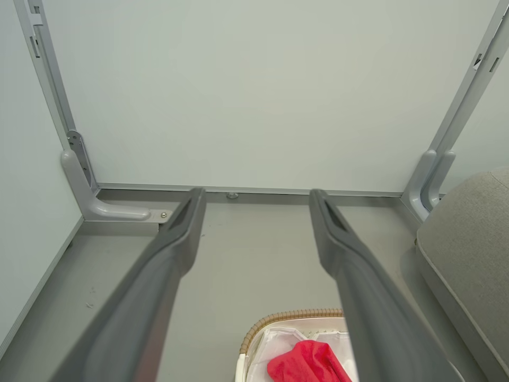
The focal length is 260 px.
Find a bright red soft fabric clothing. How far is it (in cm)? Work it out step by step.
Pixel: (309, 364)
Edge pixels: (270, 361), (338, 361)
Size in the image = 338 - 270 = 68 px
Actual size: about 10.0 cm
Depth = focal length * actual size / size in the image = 260 * 10.0 / 68 = 38.2 cm
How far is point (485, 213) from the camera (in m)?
0.448
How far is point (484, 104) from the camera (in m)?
0.676
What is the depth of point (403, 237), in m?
0.766
